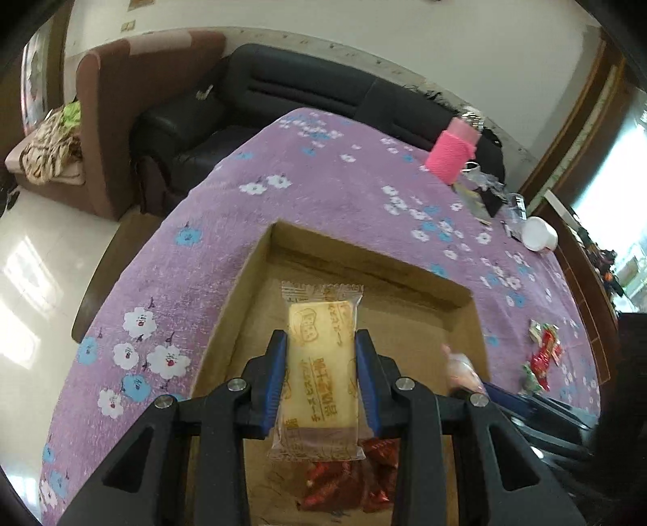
Query: Is the yellow biscuit packet at (320, 376) located more distant from the camera compared to the purple flowered cloth at (283, 182)? Answer yes or no.
Result: no
Query: Is it the case that the open cardboard box at (364, 263) lies farther from the camera than the pink-sleeved bottle at (455, 153)? Answer yes or no.
Result: no
Query: Find the depth of the spot at pixel (325, 374). Report lengths in millimeters. Just the number.
Result: 107
Query: How far back from the lens is the spot at pixel (440, 145)? Report lengths in millimeters. Just the number.
Result: 426
